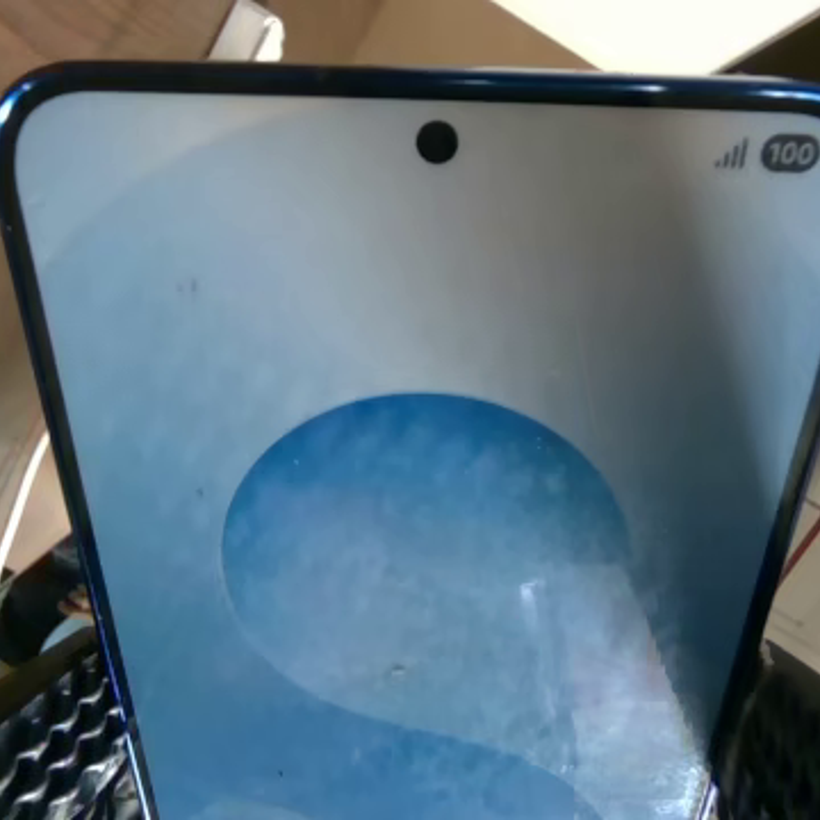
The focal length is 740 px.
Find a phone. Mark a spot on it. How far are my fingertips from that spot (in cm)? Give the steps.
Where the fingertips would meet: at (427, 672), depth ≈ 9.5 cm
Phone: at (440, 308), depth ≈ 6.8 cm
Forward = object depth - fingertip depth = 6.8 - 9.5 = -2.7 cm
Right of the fingertips ≈ 0.2 cm
Down from the fingertips ≈ -4.3 cm
Straight-line distance = sqrt(forward^2 + right^2 + down^2) = sqrt((-2.7)^2 + 0.2^2 + (-4.3)^2) = 5.1 cm
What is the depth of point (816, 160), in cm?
6.2
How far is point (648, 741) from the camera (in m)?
0.09
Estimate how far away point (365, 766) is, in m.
0.09
